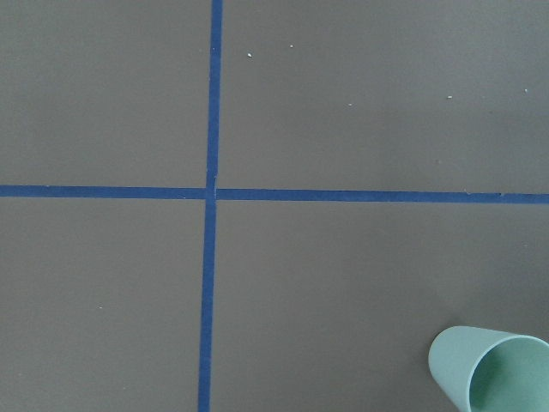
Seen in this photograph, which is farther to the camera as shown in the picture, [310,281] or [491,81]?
[491,81]

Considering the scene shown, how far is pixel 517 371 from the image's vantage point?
13.12 inches

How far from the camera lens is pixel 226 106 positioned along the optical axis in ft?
1.180

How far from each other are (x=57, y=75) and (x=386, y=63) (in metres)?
0.298

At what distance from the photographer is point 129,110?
1.160 feet

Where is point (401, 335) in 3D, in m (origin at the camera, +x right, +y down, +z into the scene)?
(0.113, 0.114, 0.357)

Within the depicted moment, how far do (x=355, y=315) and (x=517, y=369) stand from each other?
0.140 meters

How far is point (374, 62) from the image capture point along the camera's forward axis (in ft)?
1.220

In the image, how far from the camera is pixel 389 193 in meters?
0.365

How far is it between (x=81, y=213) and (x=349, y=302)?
0.247 m

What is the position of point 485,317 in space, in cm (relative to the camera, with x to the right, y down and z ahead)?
(19.3, 10.0, 36.3)

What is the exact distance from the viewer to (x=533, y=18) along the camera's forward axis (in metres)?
0.385

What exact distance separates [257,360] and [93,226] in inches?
7.23

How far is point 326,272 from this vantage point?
35.6 centimetres

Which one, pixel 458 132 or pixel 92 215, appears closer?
pixel 92 215

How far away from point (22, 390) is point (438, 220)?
1.281 ft

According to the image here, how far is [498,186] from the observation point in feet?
1.221

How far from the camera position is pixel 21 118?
0.347 metres

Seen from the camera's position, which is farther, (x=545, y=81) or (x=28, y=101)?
(x=545, y=81)

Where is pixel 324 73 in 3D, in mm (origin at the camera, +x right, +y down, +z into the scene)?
(46, -124, 368)

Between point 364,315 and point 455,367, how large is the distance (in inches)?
3.22
